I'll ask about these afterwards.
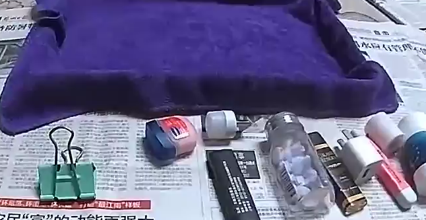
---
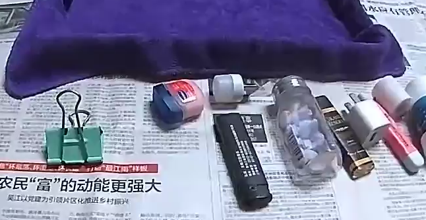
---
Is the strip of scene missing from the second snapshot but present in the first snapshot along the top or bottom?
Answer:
top
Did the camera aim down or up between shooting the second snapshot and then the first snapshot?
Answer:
up
